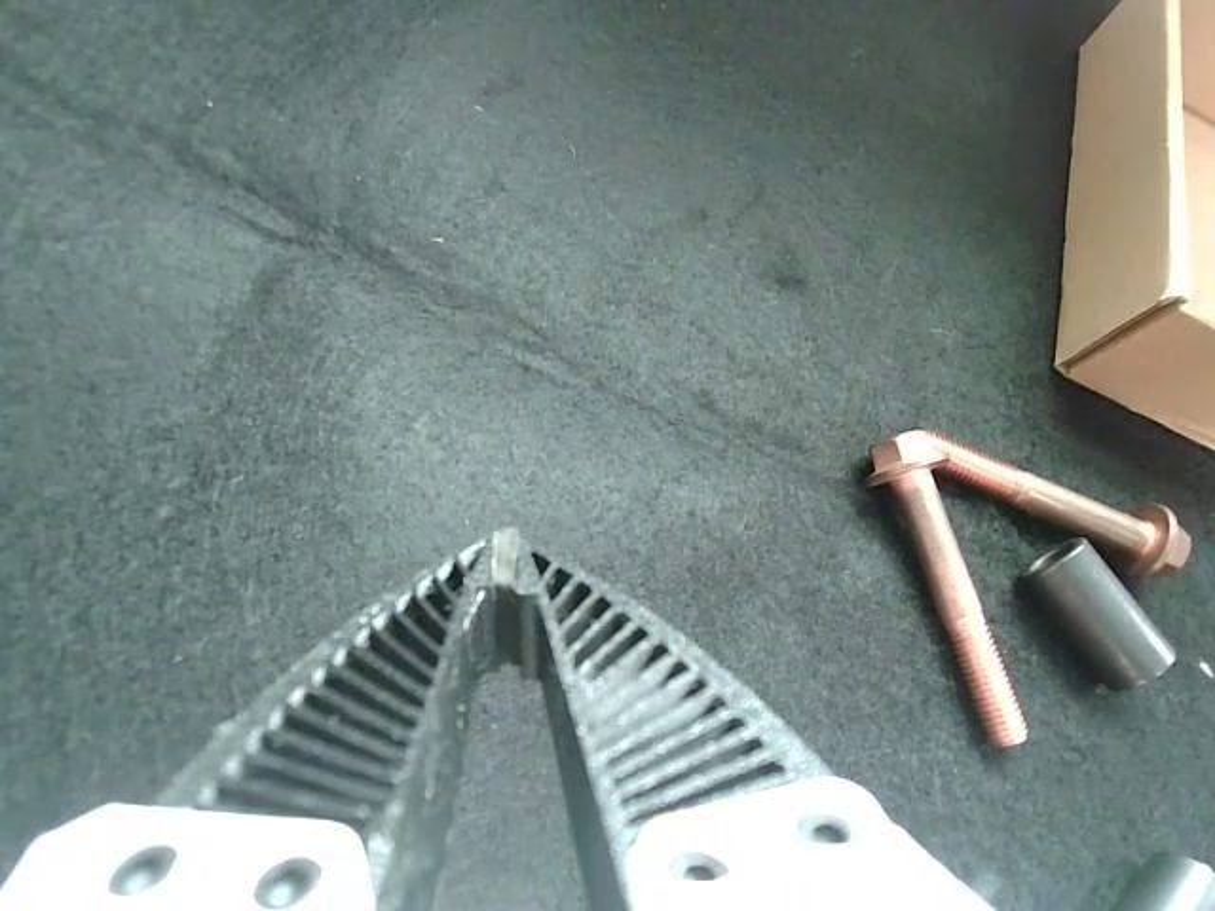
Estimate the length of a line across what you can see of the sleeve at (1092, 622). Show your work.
True span ≈ 1.7 cm
Edges: (1069, 641), (1129, 594)
Span in pixels = √((1129 - 1069)² + (641 - 594)²) = 76 px
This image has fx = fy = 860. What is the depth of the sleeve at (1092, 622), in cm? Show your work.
Depth = focal length · true span / span in pixels = 860 · 1.7 / 76 = 19.2 cm
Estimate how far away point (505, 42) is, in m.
0.229
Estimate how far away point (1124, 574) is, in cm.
21.9
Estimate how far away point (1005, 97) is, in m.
0.289
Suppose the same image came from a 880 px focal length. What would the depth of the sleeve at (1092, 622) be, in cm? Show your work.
Depth = focal length · true span / span in pixels = 880 · 1.7 / 76 = 19.7 cm
